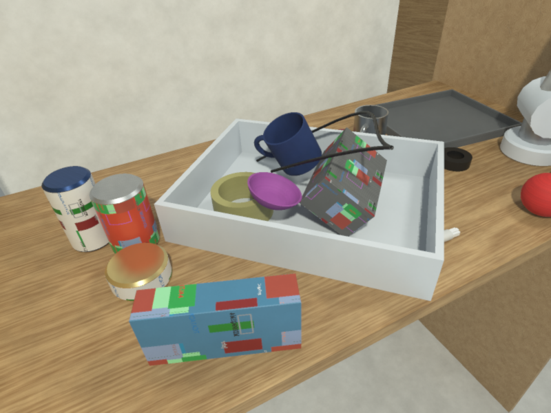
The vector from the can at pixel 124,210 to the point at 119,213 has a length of 0.7 cm.
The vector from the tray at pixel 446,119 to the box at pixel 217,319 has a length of 75.2 cm.
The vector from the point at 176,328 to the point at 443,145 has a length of 52.6 cm.
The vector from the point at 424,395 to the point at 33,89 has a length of 147.4 cm.
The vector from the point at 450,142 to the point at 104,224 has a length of 66.9 cm.
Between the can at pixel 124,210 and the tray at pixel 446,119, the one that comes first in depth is the can.
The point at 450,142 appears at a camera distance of 78.2 cm.
